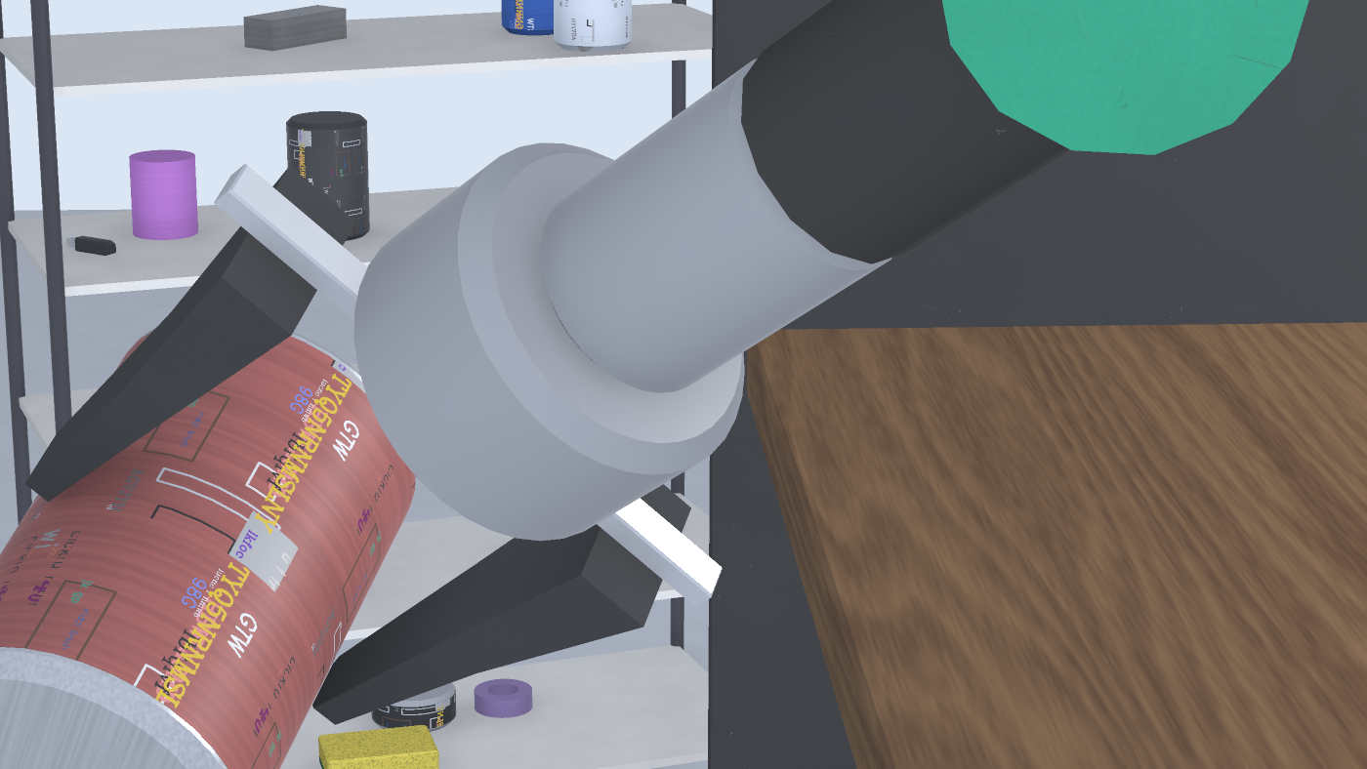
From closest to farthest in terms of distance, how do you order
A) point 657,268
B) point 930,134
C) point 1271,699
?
1. point 930,134
2. point 657,268
3. point 1271,699

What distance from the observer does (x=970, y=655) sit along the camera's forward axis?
0.835m

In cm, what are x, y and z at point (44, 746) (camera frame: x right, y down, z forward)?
(-13.0, 7.4, 58.5)

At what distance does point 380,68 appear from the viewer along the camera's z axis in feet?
8.288

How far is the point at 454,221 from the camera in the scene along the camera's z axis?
0.517m

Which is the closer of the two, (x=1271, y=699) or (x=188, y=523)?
(x=188, y=523)

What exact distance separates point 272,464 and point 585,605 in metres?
0.088

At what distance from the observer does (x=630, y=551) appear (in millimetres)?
570

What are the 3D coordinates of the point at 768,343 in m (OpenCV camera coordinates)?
(0.035, -0.017, 1.174)

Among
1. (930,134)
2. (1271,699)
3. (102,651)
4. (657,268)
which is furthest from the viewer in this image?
(1271,699)

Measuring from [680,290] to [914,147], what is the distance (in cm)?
5.7

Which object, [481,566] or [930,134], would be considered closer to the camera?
[930,134]

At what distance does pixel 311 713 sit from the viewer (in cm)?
291.4

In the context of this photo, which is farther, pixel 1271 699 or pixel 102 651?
pixel 1271 699

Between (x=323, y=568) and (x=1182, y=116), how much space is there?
0.853 feet

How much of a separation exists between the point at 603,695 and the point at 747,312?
249.5cm

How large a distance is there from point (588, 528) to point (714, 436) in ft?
0.112

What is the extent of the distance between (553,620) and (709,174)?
128 millimetres

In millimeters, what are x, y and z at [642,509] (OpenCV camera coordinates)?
(-8, 25, 569)

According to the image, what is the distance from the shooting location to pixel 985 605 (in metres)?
0.875

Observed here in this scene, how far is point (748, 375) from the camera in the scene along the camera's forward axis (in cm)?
119.4

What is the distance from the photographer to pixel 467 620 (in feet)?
1.943

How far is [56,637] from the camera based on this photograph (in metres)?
0.573
